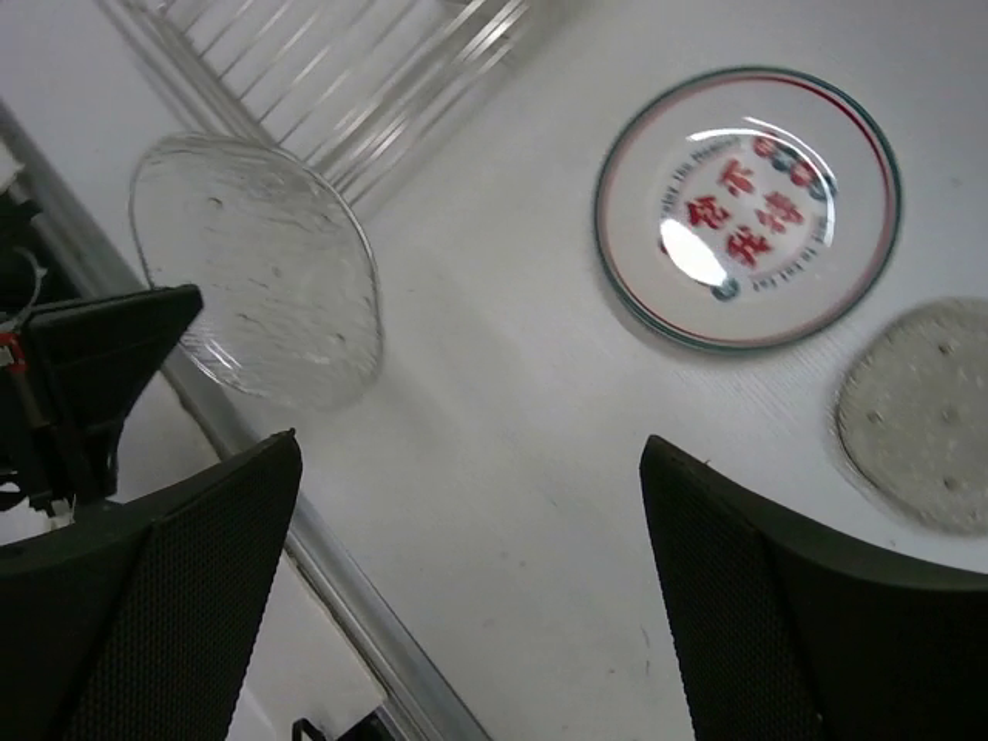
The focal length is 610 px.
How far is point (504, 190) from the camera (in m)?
0.49
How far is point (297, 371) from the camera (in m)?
0.34
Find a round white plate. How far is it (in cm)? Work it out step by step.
Pixel: (749, 193)
Endpoints: (596, 209), (899, 209)
Span in the image = 899 - 596 = 303 px
Real span ≈ 19.7 cm
Depth = focal length × real span / span in the image = 610 × 19.7 / 303 = 39.7 cm
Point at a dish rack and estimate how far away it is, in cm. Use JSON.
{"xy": [355, 85], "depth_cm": 52.2}
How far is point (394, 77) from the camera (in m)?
0.52
